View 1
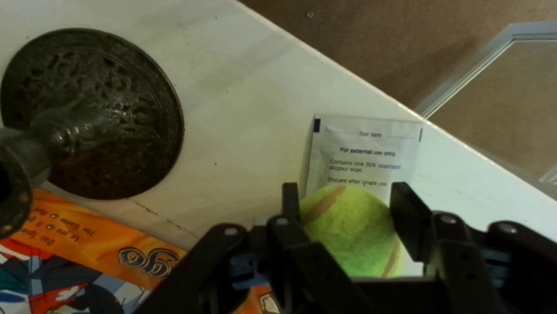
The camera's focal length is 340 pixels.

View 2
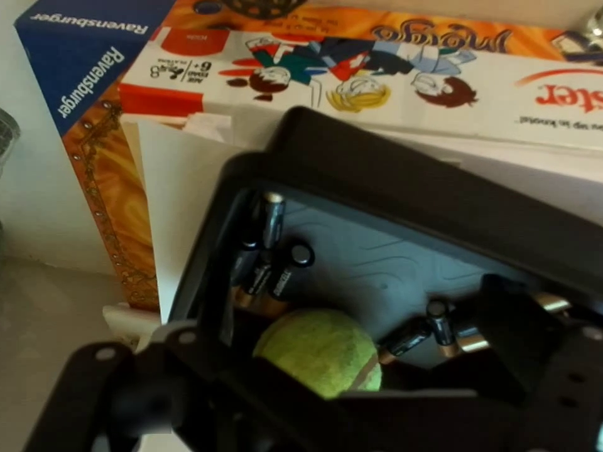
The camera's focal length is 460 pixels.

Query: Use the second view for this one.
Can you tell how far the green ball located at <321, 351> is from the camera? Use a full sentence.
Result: The green ball located at <321, 351> has a depth from the camera of 0.203 metres.
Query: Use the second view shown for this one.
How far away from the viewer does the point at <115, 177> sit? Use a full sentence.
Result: The camera sees the point at <115, 177> at a depth of 0.287 metres.
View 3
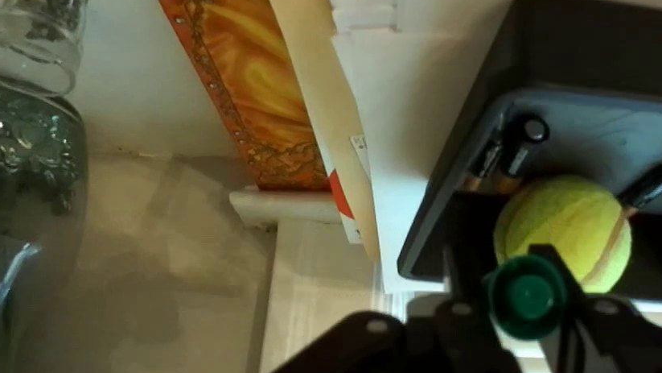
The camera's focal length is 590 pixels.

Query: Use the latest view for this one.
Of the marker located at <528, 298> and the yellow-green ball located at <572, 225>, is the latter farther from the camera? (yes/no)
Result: yes
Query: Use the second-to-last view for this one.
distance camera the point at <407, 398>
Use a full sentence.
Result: The camera depth at the point at <407, 398> is 0.098 metres.
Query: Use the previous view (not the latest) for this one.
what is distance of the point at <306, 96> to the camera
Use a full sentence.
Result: The estimated depth of the point at <306, 96> from the camera is 0.178 metres.
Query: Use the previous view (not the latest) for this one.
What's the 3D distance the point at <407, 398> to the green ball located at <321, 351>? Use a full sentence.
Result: Between the point at <407, 398> and the green ball located at <321, 351>, the distance is 0.108 metres.
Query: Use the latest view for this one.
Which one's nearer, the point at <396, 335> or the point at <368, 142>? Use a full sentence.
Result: Comparing the point at <396, 335> with the point at <368, 142>, the nearer to the camera is the point at <396, 335>.
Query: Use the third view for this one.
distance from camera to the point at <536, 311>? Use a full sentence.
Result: The point at <536, 311> sits 0.135 metres from the camera.
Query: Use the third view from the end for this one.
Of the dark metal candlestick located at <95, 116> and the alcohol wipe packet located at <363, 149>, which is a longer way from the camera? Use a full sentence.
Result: As for the dark metal candlestick located at <95, 116> and the alcohol wipe packet located at <363, 149>, the farther away is the alcohol wipe packet.
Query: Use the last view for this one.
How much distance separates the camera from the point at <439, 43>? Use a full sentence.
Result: The distance between the lens and the point at <439, 43> is 0.210 metres.
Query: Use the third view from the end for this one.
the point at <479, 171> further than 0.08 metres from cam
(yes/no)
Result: yes
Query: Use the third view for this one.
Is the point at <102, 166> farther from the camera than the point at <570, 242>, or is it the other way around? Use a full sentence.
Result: Looking at the point at <102, 166> and the point at <570, 242>, the one further back is the point at <102, 166>.
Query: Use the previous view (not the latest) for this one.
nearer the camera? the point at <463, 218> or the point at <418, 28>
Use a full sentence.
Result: Of the point at <463, 218> and the point at <418, 28>, the camera is closer to the point at <463, 218>.
